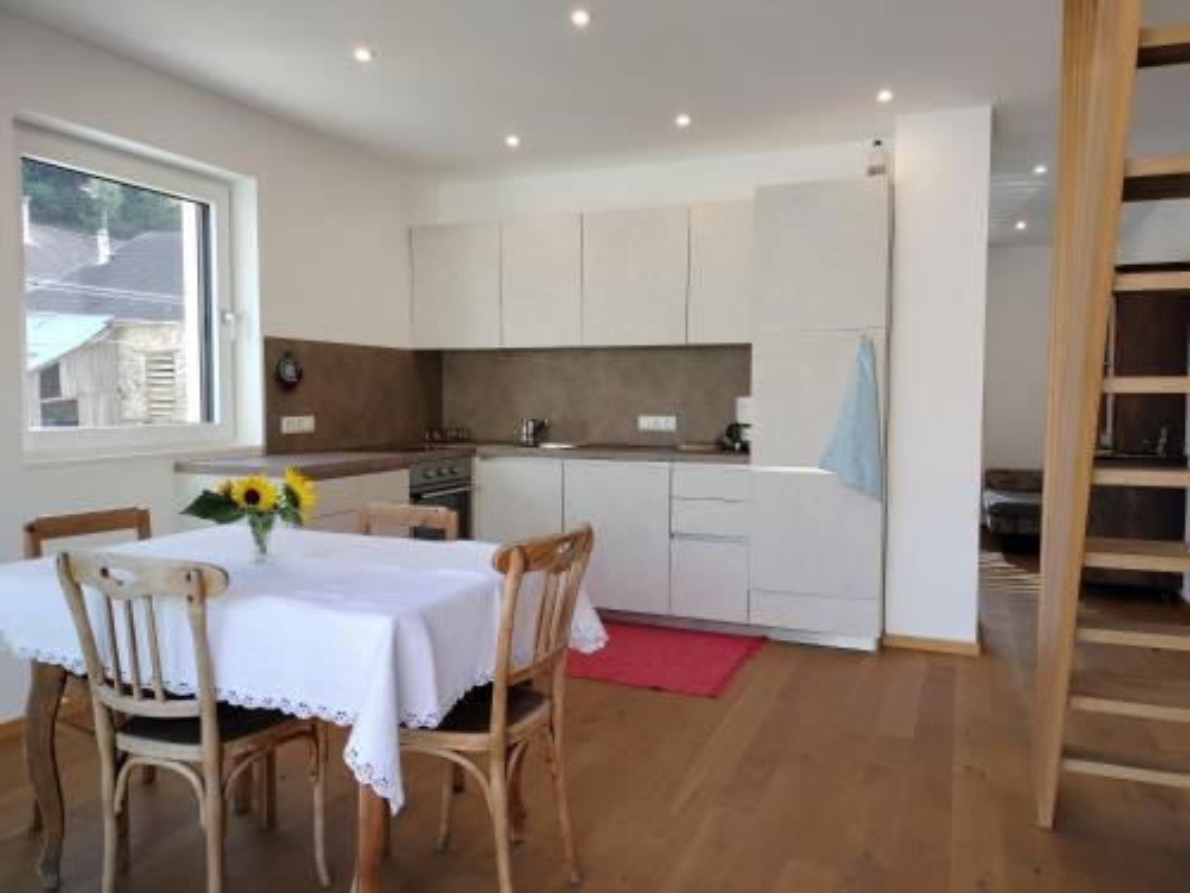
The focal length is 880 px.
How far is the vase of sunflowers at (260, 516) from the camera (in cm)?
219.2
